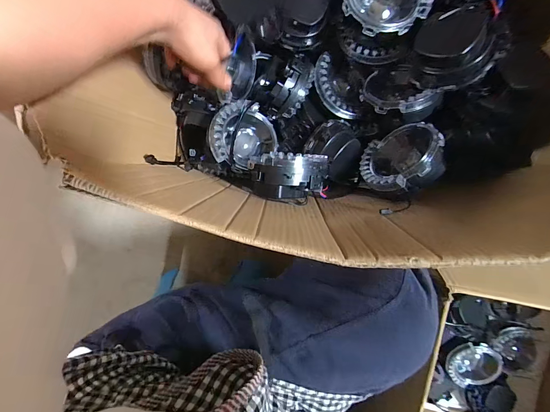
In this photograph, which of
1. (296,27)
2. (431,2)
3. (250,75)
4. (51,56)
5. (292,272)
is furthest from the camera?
(250,75)

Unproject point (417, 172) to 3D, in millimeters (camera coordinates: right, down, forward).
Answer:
(191, -45, 397)

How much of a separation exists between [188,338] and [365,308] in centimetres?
19.5

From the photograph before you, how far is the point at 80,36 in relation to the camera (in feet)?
0.616

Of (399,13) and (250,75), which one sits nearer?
(399,13)

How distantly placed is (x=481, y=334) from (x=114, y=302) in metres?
0.916

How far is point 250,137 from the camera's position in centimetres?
50.5

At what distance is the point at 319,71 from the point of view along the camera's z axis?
48.0 centimetres

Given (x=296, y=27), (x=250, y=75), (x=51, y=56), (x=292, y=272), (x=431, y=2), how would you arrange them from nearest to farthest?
1. (x=51, y=56)
2. (x=292, y=272)
3. (x=431, y=2)
4. (x=296, y=27)
5. (x=250, y=75)

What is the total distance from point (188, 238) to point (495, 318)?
0.780 m

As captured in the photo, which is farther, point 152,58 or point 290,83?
point 290,83

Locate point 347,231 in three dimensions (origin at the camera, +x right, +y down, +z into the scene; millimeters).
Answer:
(76, 27, 313)

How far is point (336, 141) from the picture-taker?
0.468 meters

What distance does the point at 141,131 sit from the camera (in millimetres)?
405

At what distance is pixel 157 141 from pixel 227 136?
108 mm

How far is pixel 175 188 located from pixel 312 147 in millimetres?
216

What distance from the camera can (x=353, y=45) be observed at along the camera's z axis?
1.470 feet

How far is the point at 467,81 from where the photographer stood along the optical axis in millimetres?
390

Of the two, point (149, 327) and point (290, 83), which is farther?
point (290, 83)

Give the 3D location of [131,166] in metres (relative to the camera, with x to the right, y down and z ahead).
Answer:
(-0.167, -0.046, 0.346)

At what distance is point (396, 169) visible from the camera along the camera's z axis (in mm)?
442

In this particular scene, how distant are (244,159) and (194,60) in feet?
0.632

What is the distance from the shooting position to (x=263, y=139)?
21.44 inches
